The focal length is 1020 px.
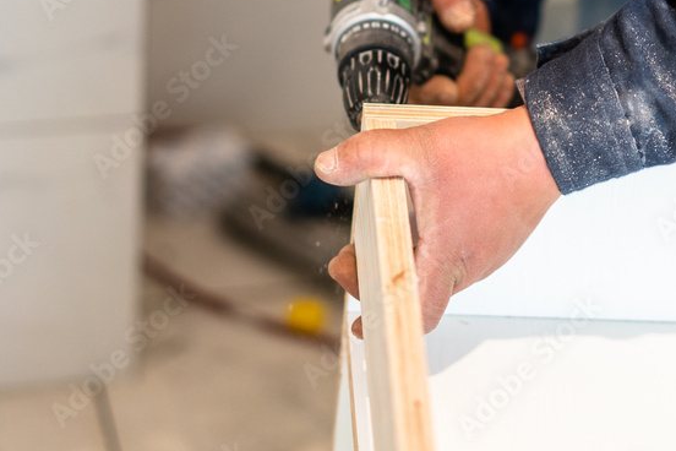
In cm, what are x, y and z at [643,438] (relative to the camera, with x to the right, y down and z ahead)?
(20, 14, 66)

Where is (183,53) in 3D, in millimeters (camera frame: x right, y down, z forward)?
(-263, -294, 1760)

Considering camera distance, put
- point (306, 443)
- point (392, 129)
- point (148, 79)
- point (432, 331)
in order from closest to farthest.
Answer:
point (392, 129) → point (432, 331) → point (306, 443) → point (148, 79)

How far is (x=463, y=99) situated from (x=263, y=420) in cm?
72

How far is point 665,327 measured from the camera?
758mm

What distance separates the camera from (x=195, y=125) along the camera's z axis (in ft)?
5.94

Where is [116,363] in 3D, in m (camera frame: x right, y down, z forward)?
(-0.31, 0.19, 1.48)

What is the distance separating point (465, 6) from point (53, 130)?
0.61 meters

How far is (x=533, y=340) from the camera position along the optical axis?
737 millimetres

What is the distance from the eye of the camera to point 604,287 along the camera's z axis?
741 mm

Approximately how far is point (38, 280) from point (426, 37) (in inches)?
29.6

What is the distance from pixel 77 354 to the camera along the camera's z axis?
146cm

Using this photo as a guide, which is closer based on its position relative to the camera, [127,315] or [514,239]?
[514,239]

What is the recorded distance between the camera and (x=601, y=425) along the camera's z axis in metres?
0.67

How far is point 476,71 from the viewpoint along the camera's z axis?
2.83 feet

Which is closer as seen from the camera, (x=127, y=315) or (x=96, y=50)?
(x=96, y=50)

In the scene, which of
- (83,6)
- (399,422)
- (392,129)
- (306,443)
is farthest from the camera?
(306,443)

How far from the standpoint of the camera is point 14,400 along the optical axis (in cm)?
146

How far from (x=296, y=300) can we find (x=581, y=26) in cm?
61

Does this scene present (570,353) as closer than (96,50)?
Yes

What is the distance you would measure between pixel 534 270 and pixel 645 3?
21 centimetres

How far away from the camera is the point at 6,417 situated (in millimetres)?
1441

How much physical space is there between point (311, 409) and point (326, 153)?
0.89 m
